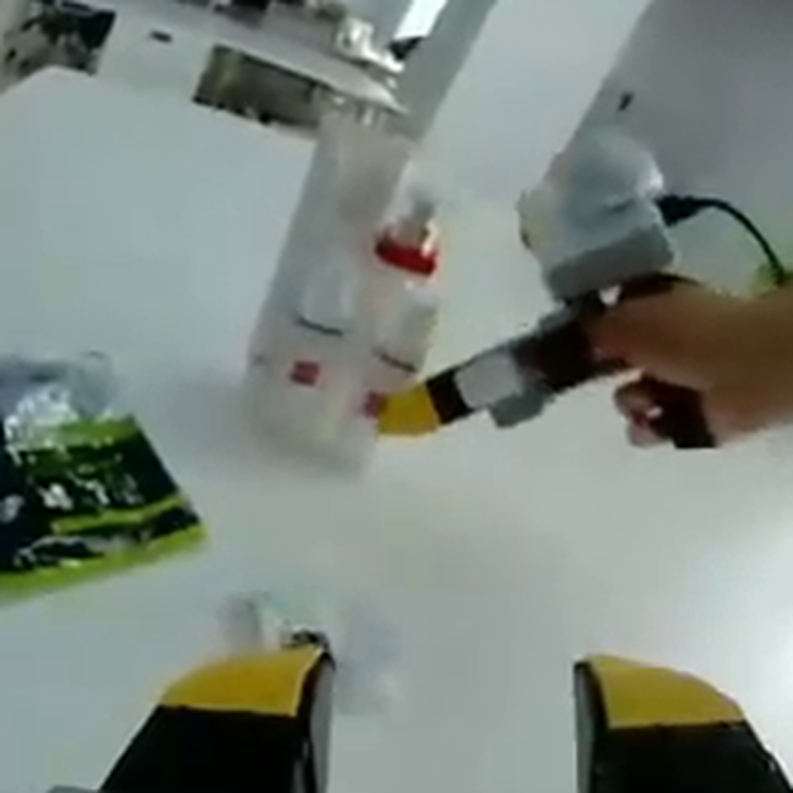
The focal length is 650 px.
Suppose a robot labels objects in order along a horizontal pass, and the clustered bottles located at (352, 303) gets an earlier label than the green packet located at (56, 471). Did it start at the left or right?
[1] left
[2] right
2
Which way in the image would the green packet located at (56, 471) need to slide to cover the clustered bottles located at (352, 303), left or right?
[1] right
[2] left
1
